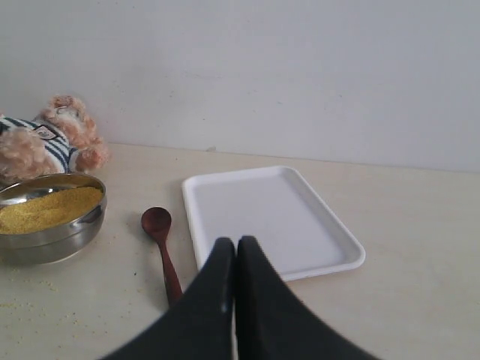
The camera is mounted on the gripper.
With columns numbered from the left edge, is the column shift that would bring the bowl @ (52, 244) to the centre positive or negative?
A) negative
B) positive
Answer:
B) positive
After a quarter turn to the right, which edge would the bowl @ (52, 244) be closer to, the top or bottom?
A) bottom
B) top
Answer:
B) top
